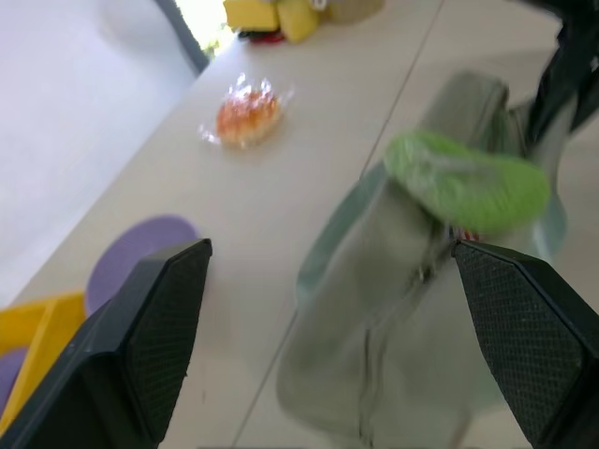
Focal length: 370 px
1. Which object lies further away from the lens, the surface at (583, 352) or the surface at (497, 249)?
surface at (497, 249)
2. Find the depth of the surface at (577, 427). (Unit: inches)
2.5
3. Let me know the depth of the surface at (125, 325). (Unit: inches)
2.4
